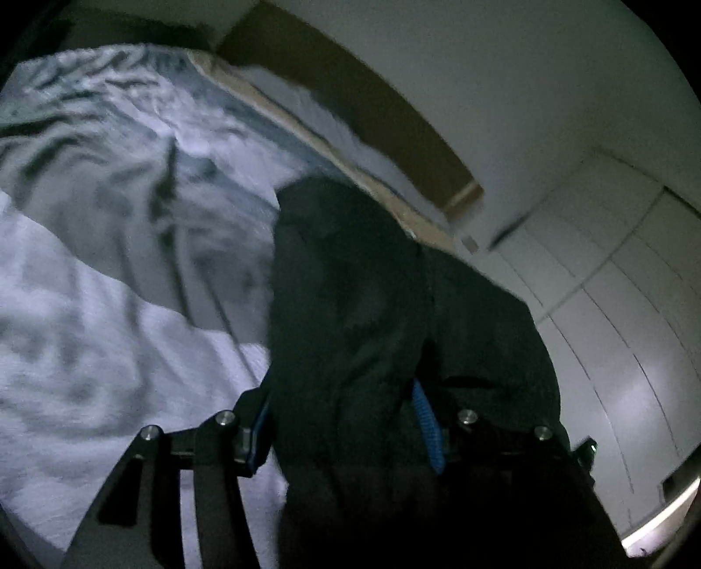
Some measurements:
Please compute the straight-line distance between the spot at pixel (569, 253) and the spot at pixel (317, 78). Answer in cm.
Around 189.3 cm.
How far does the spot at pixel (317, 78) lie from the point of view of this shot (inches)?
The depth is 42.4 in.
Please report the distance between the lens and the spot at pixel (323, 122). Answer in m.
1.011 m or so.
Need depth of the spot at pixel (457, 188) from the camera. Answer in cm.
It's 154.9 cm away.
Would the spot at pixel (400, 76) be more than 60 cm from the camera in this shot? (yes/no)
Yes
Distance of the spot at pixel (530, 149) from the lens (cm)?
It's roughly 136.4 cm from the lens.
